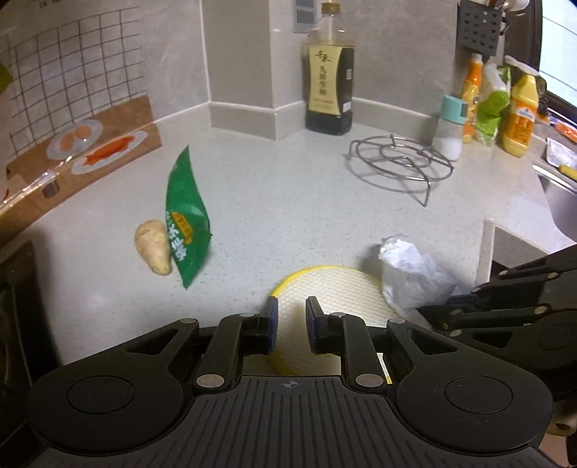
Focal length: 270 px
Q: is the camera less than 0.1 m away from the surface at [90, 300]
A: Nope.
Q: I'm trying to tell which is farther from the camera, the surface at [421, 291] or the surface at [404, 435].
A: The surface at [421, 291].
Q: Which one is less deep in the scene, the surface at [203, 232] or the surface at [245, 147]?
A: The surface at [203, 232].
Q: At what distance from the camera does the surface at [70, 140] appear?
A: 0.335 m.
Q: depth of the surface at [142, 37]
A: 0.347 m.
